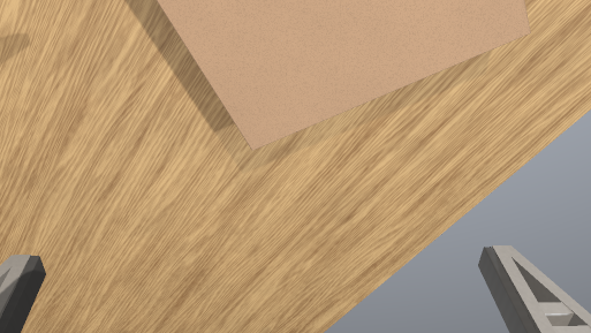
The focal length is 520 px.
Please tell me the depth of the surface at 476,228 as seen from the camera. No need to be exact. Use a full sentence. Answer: From the viewpoint of this photo, the surface at 476,228 is 157 centimeters away.
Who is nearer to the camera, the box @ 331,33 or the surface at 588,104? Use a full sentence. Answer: Of the box @ 331,33 and the surface at 588,104, the shallower in depth is the box @ 331,33.
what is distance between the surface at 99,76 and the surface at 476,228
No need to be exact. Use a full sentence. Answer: distance from the surface at 99,76 to the surface at 476,228 is roughly 137 centimeters
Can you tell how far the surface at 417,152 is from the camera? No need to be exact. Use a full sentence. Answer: The distance from the camera to the surface at 417,152 is 47 centimeters.
